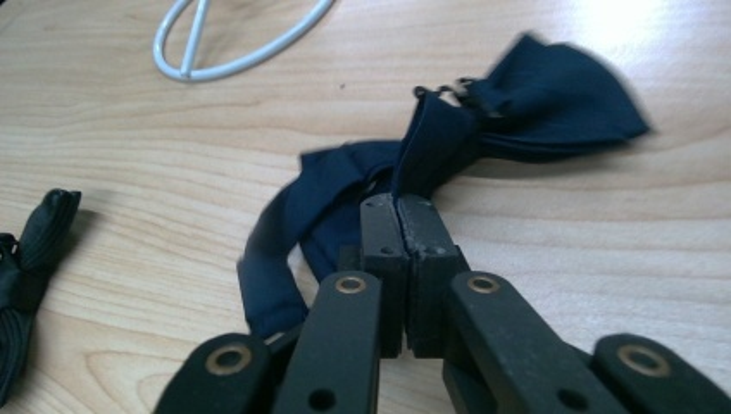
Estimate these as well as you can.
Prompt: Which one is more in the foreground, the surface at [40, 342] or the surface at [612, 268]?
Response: The surface at [612, 268].

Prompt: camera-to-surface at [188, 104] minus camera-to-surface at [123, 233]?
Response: Around 0.035 m deeper.

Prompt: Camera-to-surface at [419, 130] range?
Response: Looks like 0.094 m.

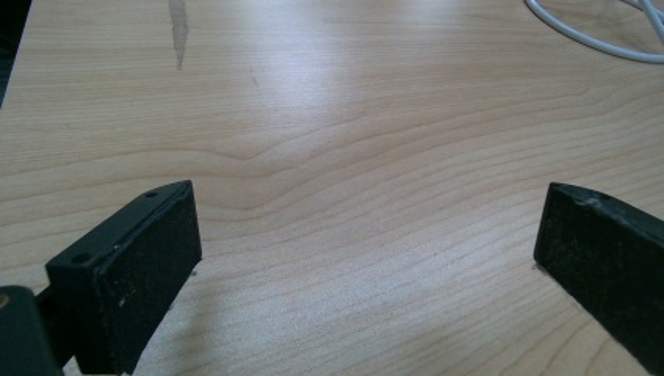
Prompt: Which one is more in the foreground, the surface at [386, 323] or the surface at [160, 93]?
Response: The surface at [386, 323].

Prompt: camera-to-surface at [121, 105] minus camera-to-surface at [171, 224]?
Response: Around 0.072 m deeper.

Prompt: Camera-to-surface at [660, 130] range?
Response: Looks like 0.198 m.

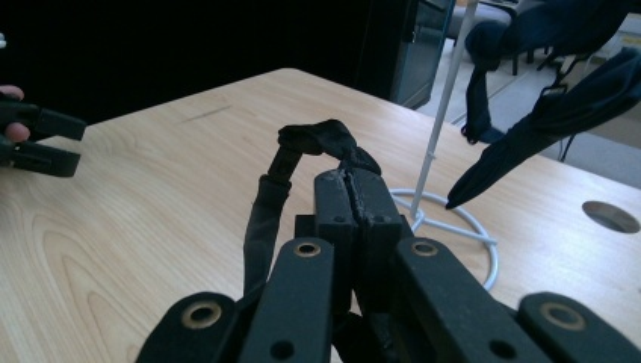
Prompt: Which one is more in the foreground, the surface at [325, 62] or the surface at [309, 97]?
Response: The surface at [309, 97].

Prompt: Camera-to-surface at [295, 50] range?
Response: Looks like 1.446 m.

